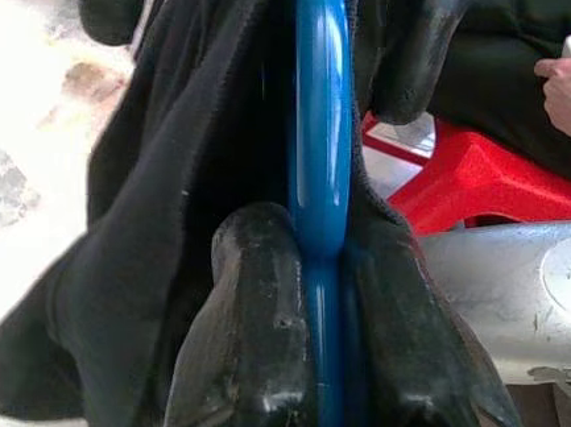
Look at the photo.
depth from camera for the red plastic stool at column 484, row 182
The red plastic stool at column 484, row 182 sits about 70.6 cm away.
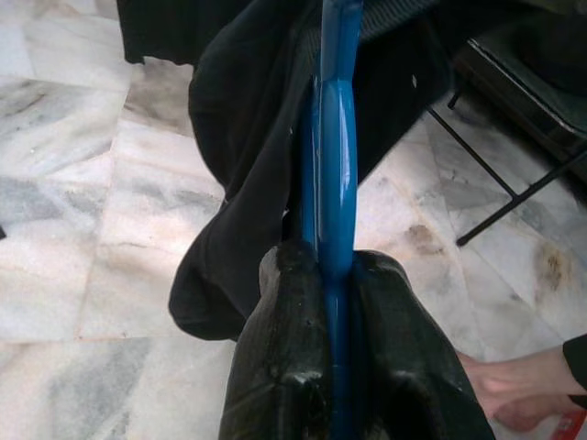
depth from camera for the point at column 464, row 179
The point at column 464, row 179 sits about 116.4 cm away.
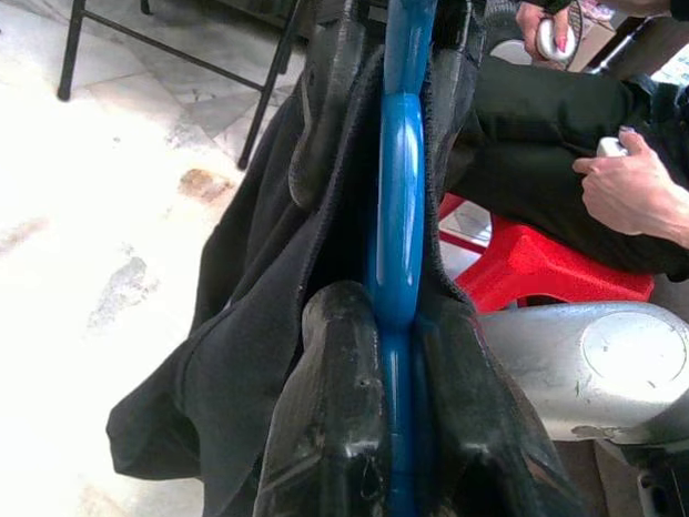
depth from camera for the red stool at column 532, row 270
The red stool at column 532, row 270 sits about 69.1 cm away.
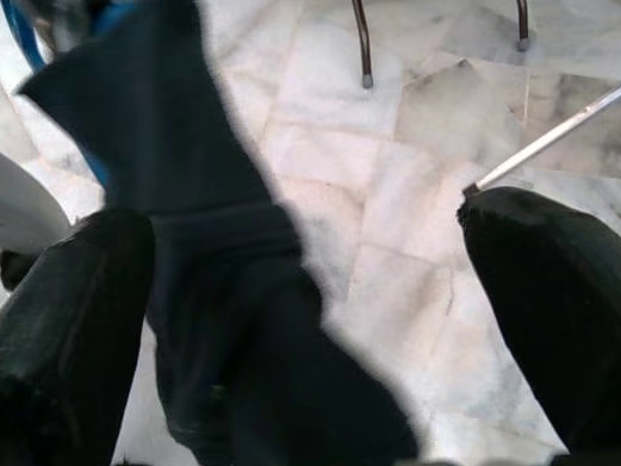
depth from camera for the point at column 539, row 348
The point at column 539, row 348 sits about 7.9 cm away.
